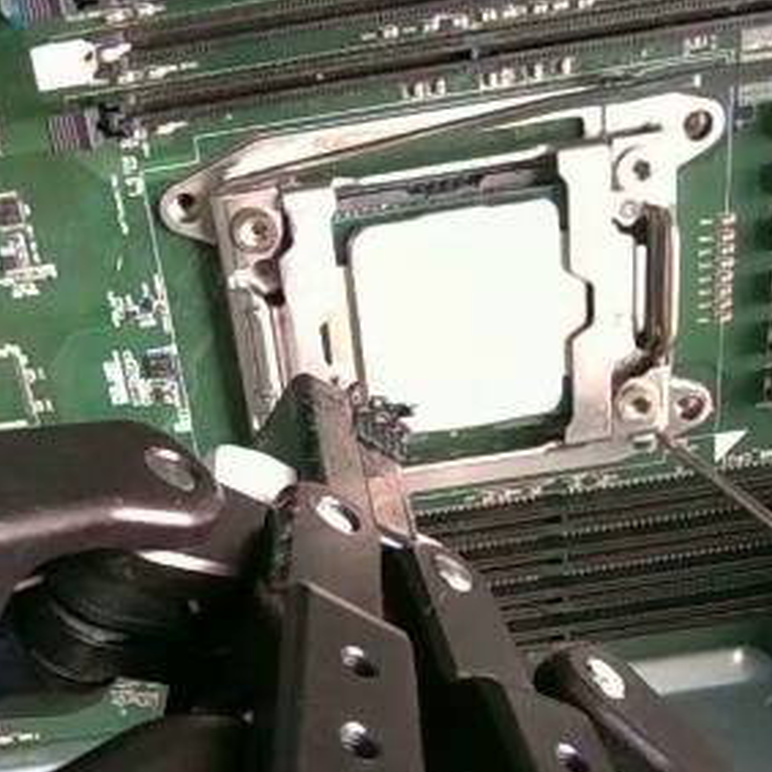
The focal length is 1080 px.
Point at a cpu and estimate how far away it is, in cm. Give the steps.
Location: (470, 312)
Edge pixels: (357, 336), (586, 298)
Size in the image = sqrt((586 - 357)**2 + (336 - 298)**2) = 232 px
True size ~ 4.3 cm
Distance from the camera = focal length * true size / size in the image = 1080 * 4.3 / 232 = 20.0 cm
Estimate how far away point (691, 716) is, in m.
0.239
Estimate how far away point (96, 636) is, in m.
0.109
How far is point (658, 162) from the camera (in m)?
0.193
